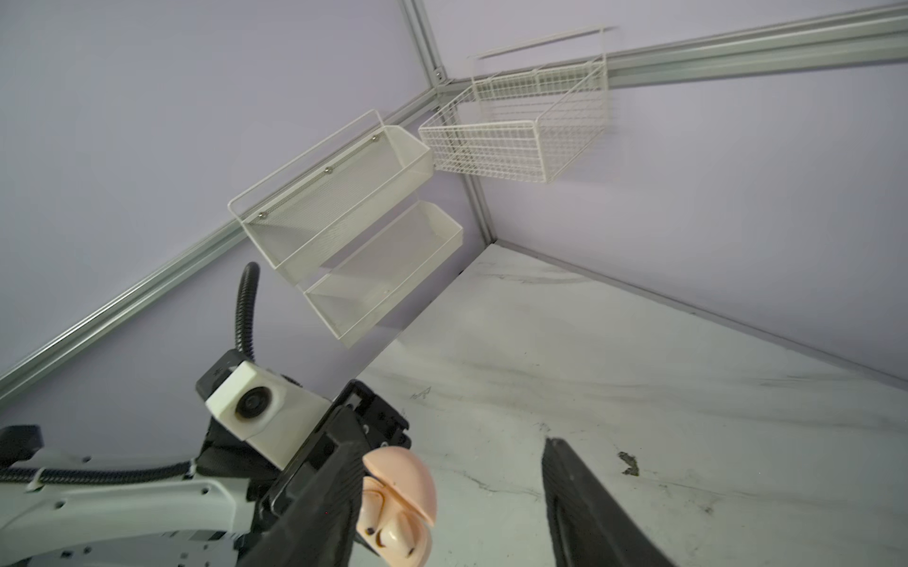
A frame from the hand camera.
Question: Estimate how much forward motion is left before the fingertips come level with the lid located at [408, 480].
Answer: Estimated 34 mm.

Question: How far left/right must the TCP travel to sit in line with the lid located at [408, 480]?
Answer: About 20 mm left, I think.

